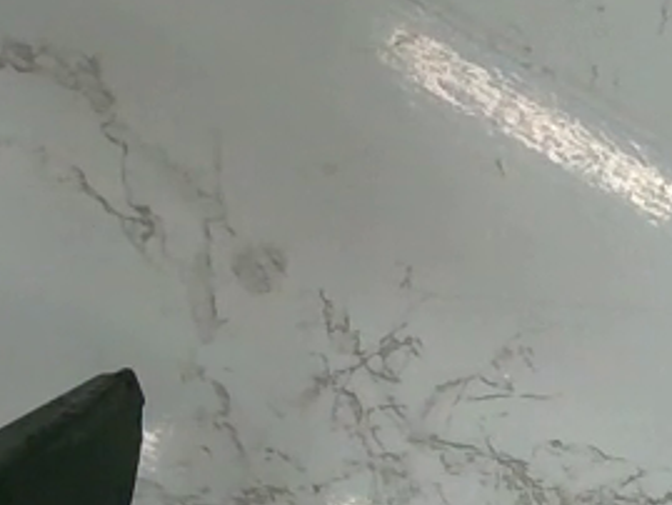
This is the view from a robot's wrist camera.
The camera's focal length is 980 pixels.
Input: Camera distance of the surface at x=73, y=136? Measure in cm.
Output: 24.5 cm
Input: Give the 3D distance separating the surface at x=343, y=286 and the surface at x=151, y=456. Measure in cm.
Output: 6.4 cm
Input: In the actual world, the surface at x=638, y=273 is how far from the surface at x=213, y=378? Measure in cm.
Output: 11.6 cm
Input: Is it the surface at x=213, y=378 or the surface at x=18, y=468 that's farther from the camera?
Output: the surface at x=213, y=378
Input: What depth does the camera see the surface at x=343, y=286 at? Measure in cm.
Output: 25.3 cm
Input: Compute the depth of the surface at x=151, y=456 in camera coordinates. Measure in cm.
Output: 25.0 cm
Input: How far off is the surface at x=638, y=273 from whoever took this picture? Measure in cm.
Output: 26.2 cm
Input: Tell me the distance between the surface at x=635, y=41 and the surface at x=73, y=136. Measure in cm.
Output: 14.7 cm
